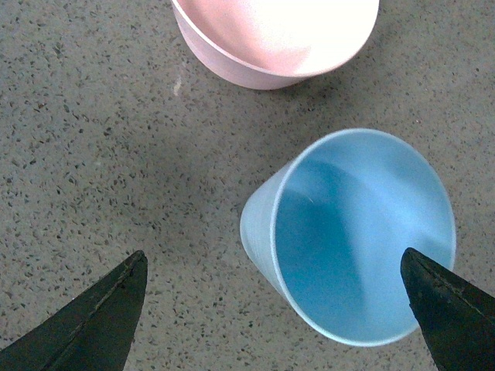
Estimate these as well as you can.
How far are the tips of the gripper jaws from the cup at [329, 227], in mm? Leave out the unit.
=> 93
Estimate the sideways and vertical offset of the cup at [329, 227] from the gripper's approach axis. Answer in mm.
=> 41 to the right, 43 down
